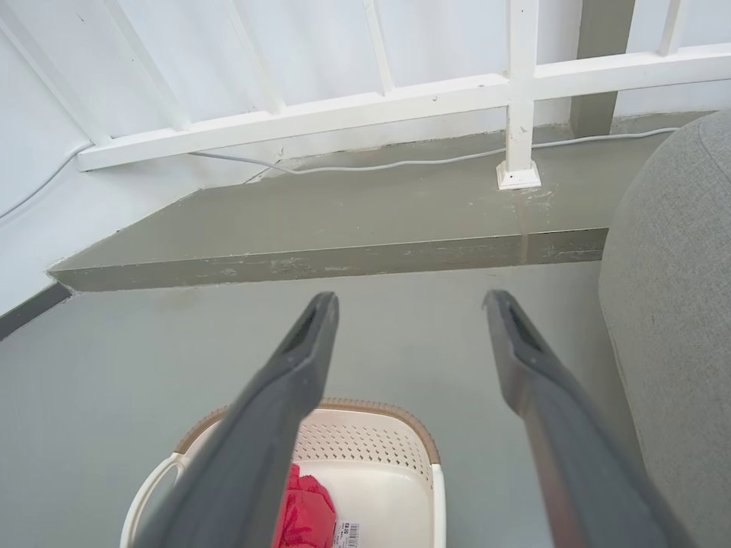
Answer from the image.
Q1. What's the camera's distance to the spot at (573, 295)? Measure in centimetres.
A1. 55.3 cm from the camera.

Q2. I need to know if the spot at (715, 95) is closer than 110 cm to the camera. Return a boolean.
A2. True

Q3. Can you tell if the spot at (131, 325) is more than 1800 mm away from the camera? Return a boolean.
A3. False

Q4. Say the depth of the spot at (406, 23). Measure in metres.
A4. Around 0.722 m.

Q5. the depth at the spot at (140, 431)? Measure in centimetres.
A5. It's 60.7 cm away.

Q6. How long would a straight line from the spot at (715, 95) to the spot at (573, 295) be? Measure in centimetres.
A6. 54.6 cm or so.

